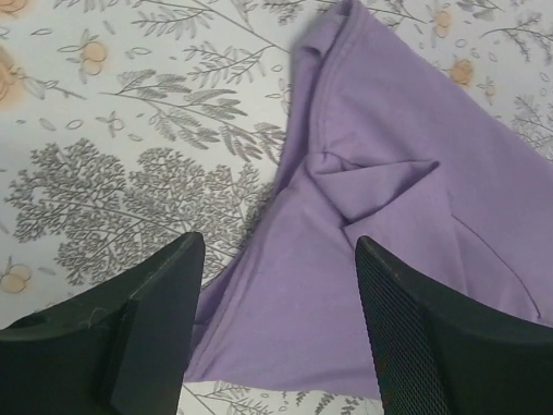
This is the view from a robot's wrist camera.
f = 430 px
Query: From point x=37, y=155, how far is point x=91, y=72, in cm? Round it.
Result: ~5 centimetres
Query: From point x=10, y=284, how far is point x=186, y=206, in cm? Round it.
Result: ~9 centimetres
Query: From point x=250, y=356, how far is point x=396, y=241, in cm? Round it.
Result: ~11 centimetres
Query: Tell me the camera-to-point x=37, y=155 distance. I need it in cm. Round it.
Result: Its depth is about 21 centimetres.
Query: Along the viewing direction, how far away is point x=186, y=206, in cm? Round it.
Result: Estimated at 24 centimetres.
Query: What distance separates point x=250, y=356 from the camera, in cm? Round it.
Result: It's 25 centimetres away.
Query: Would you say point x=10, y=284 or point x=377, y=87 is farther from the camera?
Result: I'd go with point x=377, y=87.
